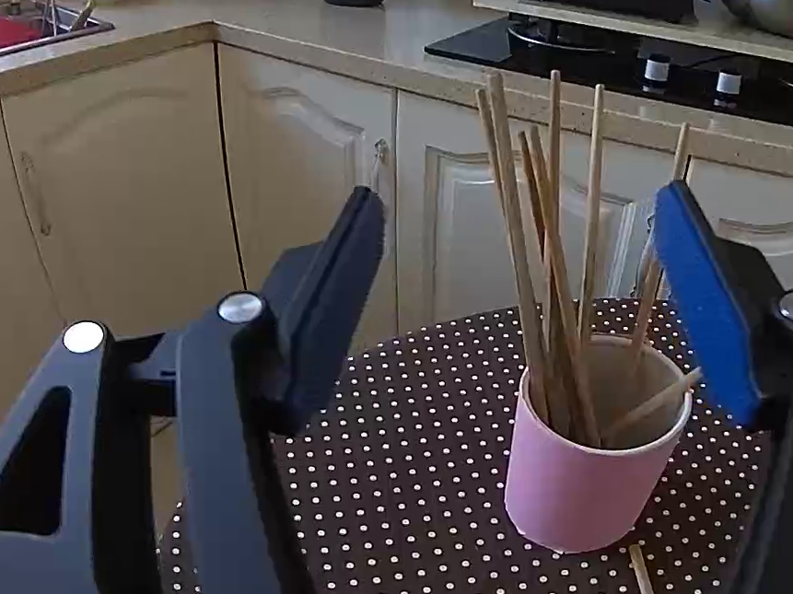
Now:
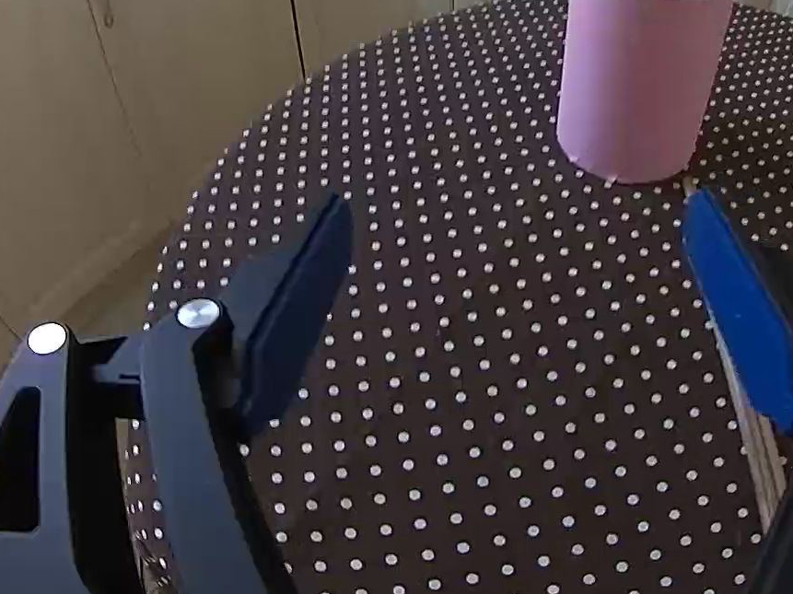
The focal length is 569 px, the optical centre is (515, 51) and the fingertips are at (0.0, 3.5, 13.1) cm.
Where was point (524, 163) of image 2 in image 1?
[468, 521]
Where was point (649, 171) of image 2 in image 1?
[595, 542]
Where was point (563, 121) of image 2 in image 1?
[510, 500]
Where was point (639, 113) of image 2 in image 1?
[583, 518]
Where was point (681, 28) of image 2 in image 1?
[623, 472]
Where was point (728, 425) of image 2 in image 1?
out of view
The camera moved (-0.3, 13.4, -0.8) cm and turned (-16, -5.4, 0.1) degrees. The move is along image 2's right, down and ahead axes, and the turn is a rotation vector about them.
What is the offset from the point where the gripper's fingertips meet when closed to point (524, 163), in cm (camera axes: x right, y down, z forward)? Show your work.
Match in image 1: (468, 521)
Lens distortion: too large to triangulate
Depth ≈ 30.1 cm
Right of the camera = (x − centre x) × depth / focal length = (524 − 515) × 30.1 / 569 = 0.5 cm
Down from the camera = (y − centre y) × depth / focal length = (163 − 51) × 30.1 / 569 = 5.9 cm
From the fingertips = (right, down, depth) − fingertips = (0.5, 5.9, 30.1) − (0.0, 3.5, 13.1) = (0.5, 2.4, 17.0) cm
Between the fingers? no
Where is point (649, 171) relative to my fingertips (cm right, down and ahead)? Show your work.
Match in image 1: (595, 542)
Lens distortion: too large to triangulate
Depth ≈ 28.7 cm
Right of the camera ≈ 7.0 cm
Down from the camera ≈ 6.3 cm
From the fingertips = (right, down, depth) − fingertips = (7.0, 6.3, 28.7) − (0.0, 3.5, 13.1) = (7.0, 2.8, 15.6) cm
Between the fingers? no
